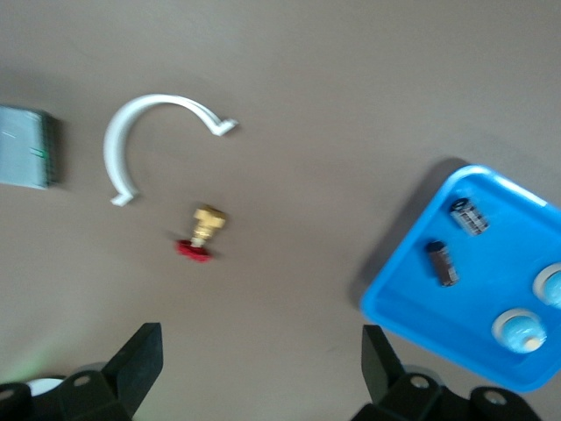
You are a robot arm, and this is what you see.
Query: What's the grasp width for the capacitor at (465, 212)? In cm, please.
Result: 3.0 cm
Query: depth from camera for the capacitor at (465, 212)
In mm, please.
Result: 444 mm
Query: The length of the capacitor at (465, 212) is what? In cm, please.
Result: 5.3 cm
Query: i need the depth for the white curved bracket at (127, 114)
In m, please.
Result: 0.428 m
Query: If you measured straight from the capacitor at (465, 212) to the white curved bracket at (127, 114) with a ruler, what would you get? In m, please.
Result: 0.454 m
